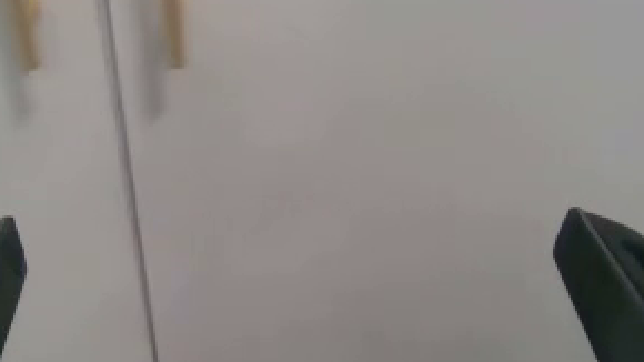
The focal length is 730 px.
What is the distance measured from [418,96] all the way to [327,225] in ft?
0.357

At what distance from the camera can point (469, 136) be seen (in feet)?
1.537

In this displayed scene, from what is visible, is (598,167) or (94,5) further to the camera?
(598,167)

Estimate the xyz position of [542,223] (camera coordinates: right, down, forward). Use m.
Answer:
(0.148, 0.030, 0.514)

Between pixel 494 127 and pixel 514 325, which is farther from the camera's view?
pixel 514 325

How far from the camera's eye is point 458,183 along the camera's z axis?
1.604 feet

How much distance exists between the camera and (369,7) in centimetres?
41.2

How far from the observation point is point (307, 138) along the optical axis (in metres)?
0.459

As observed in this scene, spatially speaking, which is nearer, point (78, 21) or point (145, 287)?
point (78, 21)

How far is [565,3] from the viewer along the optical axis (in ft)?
1.389

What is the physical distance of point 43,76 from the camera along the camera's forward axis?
41.6cm

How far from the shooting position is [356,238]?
1.676 ft

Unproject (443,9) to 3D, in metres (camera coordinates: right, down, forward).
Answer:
(0.063, -0.092, 0.418)

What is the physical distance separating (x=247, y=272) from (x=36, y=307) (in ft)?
0.543

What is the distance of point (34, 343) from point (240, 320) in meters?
0.168

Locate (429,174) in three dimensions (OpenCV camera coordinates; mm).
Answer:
(67, -3, 482)

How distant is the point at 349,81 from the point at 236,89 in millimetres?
66

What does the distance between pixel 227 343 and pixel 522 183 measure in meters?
0.251

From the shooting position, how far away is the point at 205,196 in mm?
477

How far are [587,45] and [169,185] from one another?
26.1cm

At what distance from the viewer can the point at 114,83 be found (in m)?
0.423
